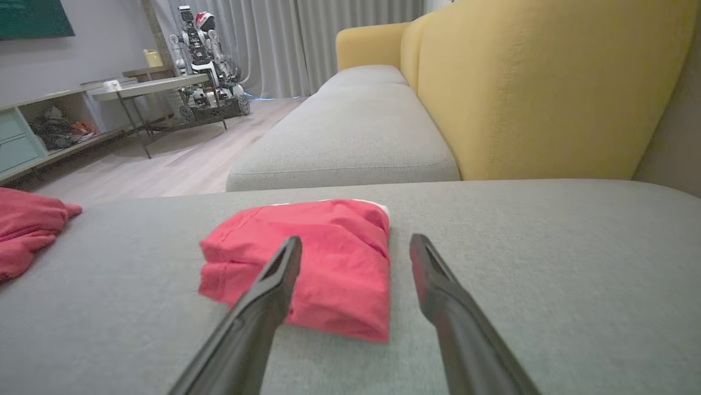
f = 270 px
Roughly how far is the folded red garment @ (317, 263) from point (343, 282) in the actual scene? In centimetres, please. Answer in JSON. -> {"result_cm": 2.7}
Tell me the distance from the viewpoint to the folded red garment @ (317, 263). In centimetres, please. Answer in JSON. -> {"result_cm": 20.9}
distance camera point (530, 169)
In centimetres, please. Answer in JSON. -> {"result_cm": 51.7}
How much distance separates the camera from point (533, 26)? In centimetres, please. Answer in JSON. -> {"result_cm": 40.7}
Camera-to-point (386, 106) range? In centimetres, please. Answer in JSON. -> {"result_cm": 93.8}
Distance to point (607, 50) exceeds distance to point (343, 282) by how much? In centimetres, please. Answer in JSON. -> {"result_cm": 20.2}
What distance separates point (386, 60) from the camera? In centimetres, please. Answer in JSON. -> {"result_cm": 250.8}
